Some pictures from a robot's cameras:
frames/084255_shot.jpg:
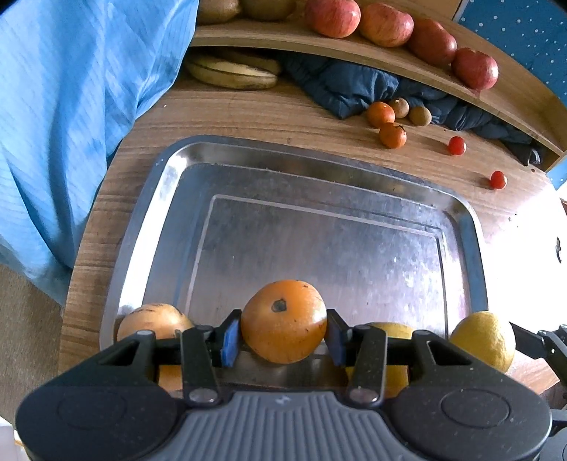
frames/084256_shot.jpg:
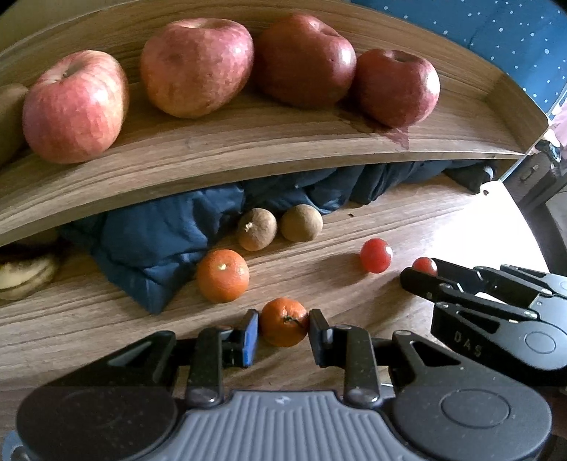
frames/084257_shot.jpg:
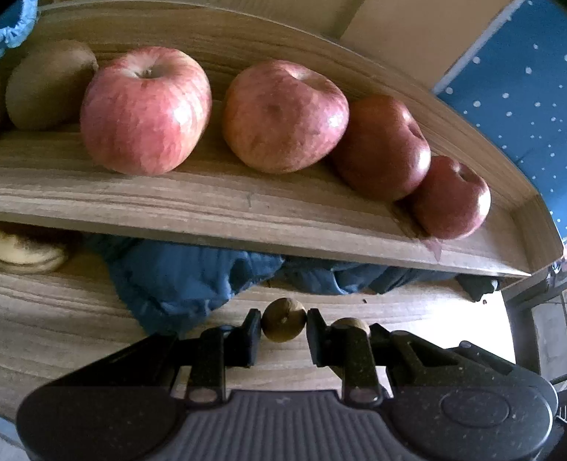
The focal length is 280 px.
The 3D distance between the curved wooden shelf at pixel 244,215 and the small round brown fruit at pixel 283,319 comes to 5.7 centimeters.
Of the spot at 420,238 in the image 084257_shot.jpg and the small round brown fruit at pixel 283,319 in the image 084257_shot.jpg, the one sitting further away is the spot at 420,238 in the image 084257_shot.jpg.
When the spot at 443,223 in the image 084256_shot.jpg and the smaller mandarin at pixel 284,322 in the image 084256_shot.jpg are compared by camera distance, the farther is the spot at 443,223 in the image 084256_shot.jpg.
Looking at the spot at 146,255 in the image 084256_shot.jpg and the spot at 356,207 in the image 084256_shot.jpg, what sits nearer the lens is the spot at 146,255 in the image 084256_shot.jpg.
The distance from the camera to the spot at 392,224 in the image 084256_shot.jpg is 22.6 centimeters.
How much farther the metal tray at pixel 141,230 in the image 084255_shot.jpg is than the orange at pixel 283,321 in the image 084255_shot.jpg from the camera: 5.1 centimeters.
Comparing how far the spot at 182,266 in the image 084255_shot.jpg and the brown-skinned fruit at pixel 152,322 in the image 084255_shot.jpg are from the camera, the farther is the spot at 182,266 in the image 084255_shot.jpg.
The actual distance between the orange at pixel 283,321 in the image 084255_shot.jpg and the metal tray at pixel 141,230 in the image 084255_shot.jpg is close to 12.2 centimeters.
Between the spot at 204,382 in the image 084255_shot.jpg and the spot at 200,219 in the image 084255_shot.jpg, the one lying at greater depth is the spot at 200,219 in the image 084255_shot.jpg.
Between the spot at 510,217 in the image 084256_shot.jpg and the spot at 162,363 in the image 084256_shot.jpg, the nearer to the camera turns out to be the spot at 162,363 in the image 084256_shot.jpg.
